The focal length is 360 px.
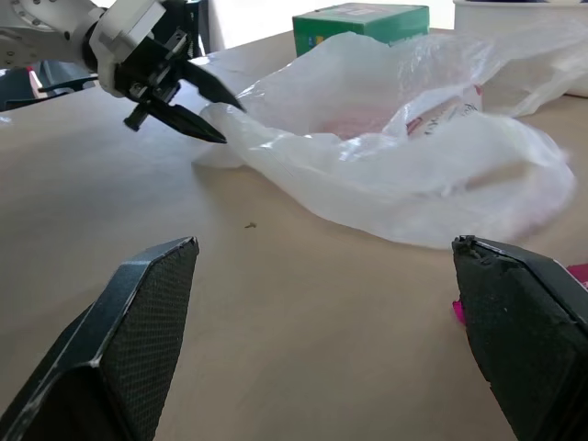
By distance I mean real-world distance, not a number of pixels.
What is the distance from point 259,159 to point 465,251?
19.1 cm

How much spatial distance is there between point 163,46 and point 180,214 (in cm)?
13.9

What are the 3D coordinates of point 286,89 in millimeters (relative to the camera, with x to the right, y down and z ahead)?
(-3, -126, 348)

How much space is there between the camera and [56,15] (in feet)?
0.93

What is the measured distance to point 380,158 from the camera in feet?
0.73

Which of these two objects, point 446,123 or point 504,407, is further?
point 446,123

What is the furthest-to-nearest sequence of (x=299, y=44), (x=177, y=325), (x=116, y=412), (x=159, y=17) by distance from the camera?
1. (x=299, y=44)
2. (x=159, y=17)
3. (x=177, y=325)
4. (x=116, y=412)

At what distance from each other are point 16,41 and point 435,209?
34.7 centimetres

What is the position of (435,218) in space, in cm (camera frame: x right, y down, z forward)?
(8.5, -0.1, 21.0)

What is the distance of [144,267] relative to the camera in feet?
0.24

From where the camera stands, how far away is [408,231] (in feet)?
0.70

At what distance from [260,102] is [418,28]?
28.1 cm

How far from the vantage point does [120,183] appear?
0.33 metres

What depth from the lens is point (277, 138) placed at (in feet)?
0.84

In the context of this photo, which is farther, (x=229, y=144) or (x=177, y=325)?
(x=229, y=144)

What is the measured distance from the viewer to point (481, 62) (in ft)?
1.04

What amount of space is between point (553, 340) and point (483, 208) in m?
0.16

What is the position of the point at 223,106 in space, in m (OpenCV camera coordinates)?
(-0.056, -0.097, 0.305)

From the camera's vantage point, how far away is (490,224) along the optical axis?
0.661ft

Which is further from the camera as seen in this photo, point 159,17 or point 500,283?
point 159,17

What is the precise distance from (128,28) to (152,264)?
0.850ft

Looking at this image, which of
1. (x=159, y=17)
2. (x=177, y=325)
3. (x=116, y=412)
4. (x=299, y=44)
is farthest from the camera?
(x=299, y=44)

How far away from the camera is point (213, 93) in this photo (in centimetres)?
32.2
